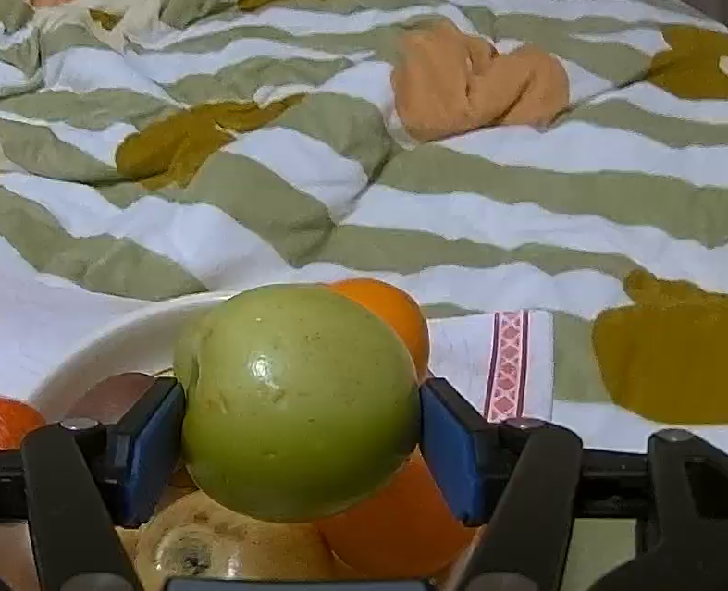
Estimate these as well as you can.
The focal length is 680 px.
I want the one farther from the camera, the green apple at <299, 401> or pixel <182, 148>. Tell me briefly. Pixel <182, 148> is the farther one.
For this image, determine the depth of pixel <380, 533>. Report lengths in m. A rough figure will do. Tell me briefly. Pixel <380, 533> sits about 0.21 metres away.
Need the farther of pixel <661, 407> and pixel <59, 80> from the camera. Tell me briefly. Pixel <59, 80>, it's more distant.
